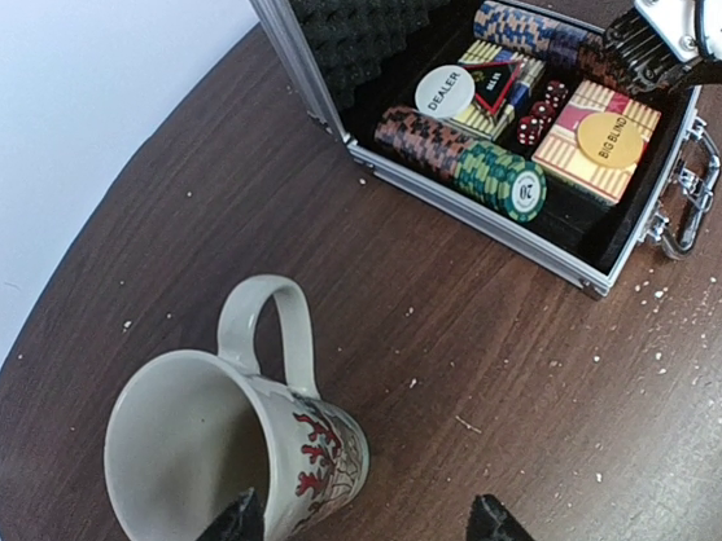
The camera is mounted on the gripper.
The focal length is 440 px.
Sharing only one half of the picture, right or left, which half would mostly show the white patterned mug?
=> Left.
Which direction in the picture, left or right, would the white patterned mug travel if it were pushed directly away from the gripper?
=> Left.
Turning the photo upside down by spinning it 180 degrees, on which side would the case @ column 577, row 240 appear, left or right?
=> Left.
